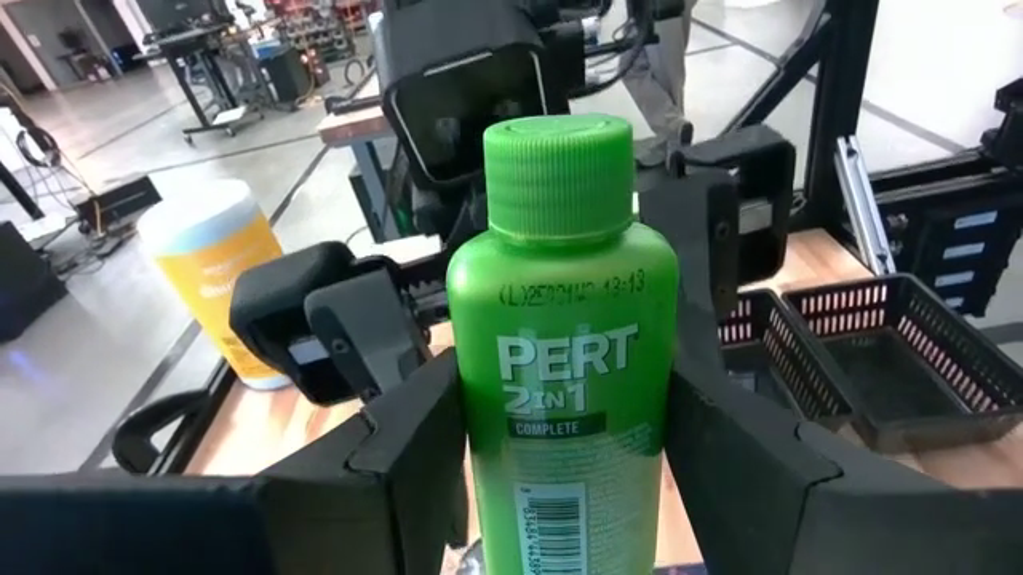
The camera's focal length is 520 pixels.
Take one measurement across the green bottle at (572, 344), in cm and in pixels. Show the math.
Actual size ≈ 3.8 cm
Opposite edges: (456, 344), (675, 344)
Size in pixels = 675 - 456 = 219 px
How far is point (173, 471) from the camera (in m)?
0.504
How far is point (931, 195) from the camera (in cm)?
60.5
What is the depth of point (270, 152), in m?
4.580
